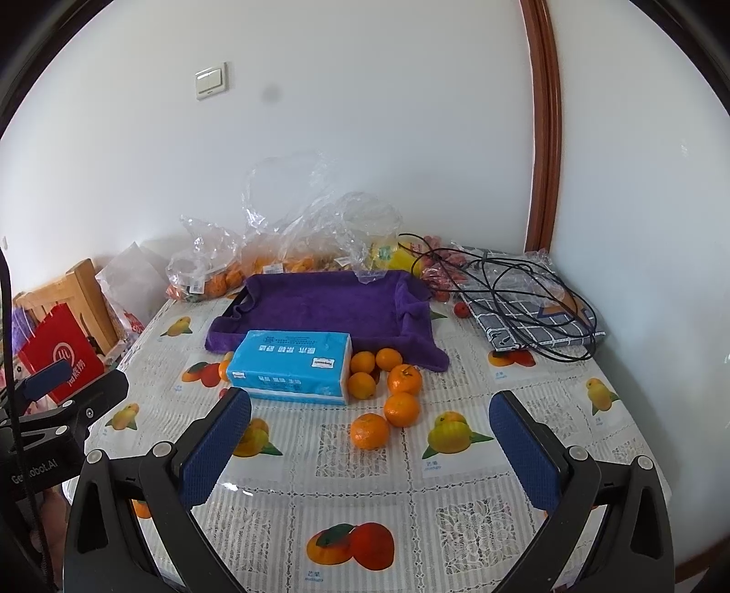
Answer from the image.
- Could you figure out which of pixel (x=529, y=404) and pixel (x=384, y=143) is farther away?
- pixel (x=384, y=143)
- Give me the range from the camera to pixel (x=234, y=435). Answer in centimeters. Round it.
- 9 centimeters
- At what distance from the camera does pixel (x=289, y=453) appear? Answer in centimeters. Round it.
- 28 centimeters
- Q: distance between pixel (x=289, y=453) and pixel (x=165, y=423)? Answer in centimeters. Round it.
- 20 centimeters
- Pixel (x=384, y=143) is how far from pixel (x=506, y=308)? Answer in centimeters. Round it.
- 44 centimeters
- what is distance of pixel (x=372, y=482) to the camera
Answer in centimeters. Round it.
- 25 centimeters
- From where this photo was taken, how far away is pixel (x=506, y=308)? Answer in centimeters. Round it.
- 46 centimeters
